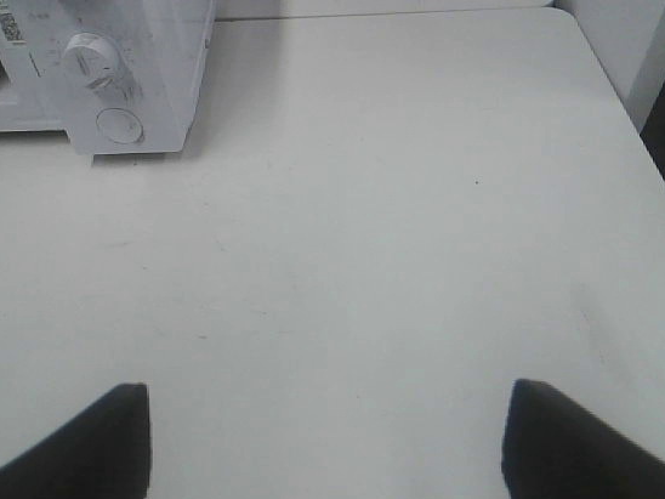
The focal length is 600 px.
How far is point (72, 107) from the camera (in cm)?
48.3
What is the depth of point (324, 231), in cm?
48.2
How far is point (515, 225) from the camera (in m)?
0.480
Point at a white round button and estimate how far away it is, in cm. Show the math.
Position in the image: (91, 63)
Edges: (80, 84), (103, 38)
Apparent size = sqrt((103 - 80)^2 + (84 - 38)^2) = 51 px
Physical size: about 3.8 cm
Distance = focal length * physical size / apparent size = 600 * 3.8 / 51 = 44.7 cm
